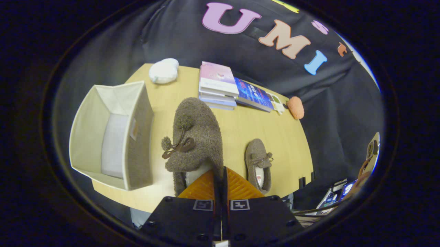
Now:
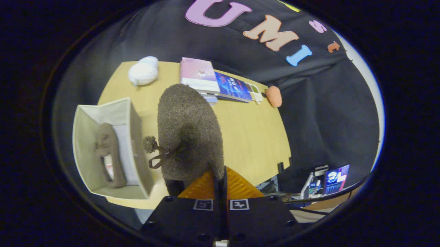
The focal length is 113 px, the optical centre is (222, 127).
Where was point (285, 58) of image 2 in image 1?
[303, 66]
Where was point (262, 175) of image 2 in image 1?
[281, 189]
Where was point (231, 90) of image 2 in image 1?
[251, 95]
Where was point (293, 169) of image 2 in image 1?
[314, 185]
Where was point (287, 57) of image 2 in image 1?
[305, 65]
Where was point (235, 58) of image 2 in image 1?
[255, 67]
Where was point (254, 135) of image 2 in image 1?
[276, 145]
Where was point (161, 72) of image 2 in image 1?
[181, 74]
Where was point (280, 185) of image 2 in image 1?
[295, 203]
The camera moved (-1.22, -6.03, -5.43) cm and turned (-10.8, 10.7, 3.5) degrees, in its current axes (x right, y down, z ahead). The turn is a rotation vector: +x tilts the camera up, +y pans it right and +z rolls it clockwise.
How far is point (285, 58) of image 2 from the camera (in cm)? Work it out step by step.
Match in image 1: (303, 66)
Lens distortion: too large to triangulate
Depth by eye ≈ 61.8 cm
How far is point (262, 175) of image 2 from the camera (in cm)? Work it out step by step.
Match in image 1: (281, 189)
Lens distortion: too large to triangulate
Depth by eye ≈ 49.8 cm
